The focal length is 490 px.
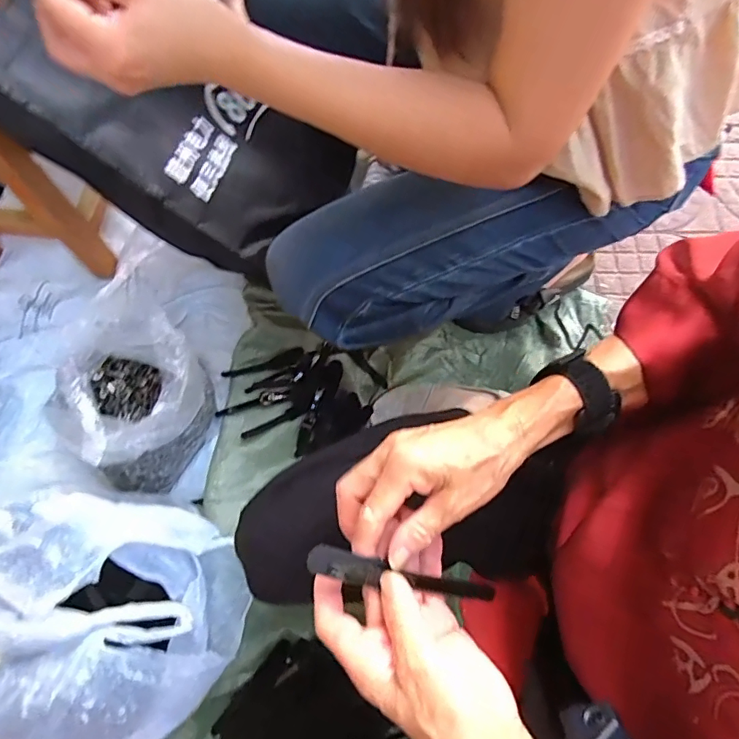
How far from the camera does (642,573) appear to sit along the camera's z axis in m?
0.298

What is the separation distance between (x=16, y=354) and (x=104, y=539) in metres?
0.365

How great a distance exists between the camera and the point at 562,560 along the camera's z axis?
1.186ft

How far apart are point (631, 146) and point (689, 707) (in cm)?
43.4

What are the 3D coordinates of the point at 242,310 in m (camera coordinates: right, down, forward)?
(-0.199, -0.092, 0.778)

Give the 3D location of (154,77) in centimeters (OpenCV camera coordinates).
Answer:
(-13.8, -18.7, 32.4)

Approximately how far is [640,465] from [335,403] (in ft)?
1.571

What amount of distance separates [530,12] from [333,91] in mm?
141

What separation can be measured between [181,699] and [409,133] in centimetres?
57.8

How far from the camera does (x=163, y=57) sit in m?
0.315

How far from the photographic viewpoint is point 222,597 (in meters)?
0.560

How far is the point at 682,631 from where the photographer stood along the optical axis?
0.269m

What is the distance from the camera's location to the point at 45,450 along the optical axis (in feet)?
2.226

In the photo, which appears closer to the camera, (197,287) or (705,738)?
(705,738)

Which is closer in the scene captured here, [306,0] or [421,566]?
[421,566]

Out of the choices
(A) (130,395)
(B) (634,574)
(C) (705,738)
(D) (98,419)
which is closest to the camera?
(C) (705,738)

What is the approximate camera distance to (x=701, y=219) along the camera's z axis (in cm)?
86.4

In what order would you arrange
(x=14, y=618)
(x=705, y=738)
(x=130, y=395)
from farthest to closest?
1. (x=130, y=395)
2. (x=14, y=618)
3. (x=705, y=738)

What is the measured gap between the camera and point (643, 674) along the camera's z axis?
28.7 centimetres

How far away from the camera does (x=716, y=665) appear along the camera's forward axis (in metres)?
0.246

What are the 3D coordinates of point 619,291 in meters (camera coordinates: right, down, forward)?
(0.412, -0.127, 0.809)

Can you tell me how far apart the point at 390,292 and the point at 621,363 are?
254 millimetres

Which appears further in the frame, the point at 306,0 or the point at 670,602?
the point at 306,0
